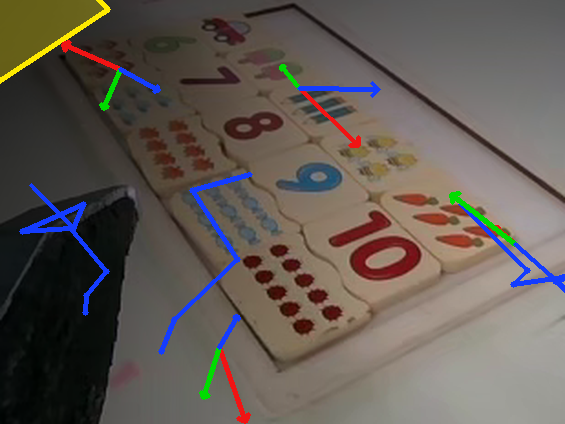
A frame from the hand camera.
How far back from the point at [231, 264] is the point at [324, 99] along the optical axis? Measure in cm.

6.8 centimetres

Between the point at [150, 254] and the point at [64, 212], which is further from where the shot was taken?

the point at [150, 254]

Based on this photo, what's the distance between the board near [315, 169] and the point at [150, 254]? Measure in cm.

6.3 centimetres

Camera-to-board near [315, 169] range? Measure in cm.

24.2 centimetres

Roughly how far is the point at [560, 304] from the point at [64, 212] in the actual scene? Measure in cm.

15.9 centimetres

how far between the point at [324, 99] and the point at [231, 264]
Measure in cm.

9.5 centimetres

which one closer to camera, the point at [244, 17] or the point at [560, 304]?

the point at [560, 304]

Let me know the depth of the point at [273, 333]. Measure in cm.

19.1 centimetres

